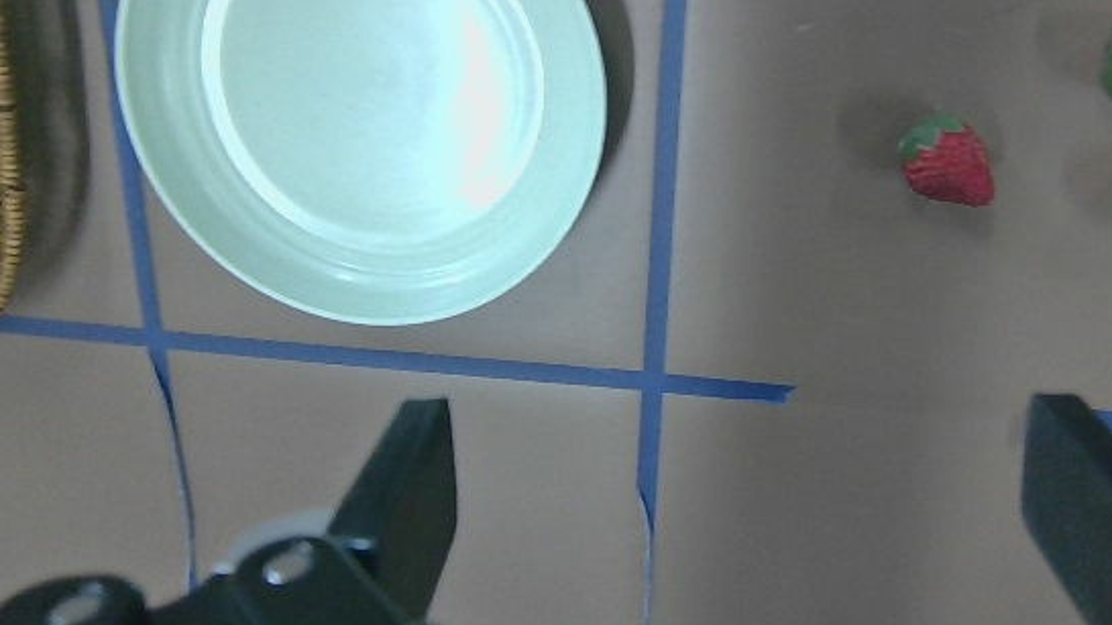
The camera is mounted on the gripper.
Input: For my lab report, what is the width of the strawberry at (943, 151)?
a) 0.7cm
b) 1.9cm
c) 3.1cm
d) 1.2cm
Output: c
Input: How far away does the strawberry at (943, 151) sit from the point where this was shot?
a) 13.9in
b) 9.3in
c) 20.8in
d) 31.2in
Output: a
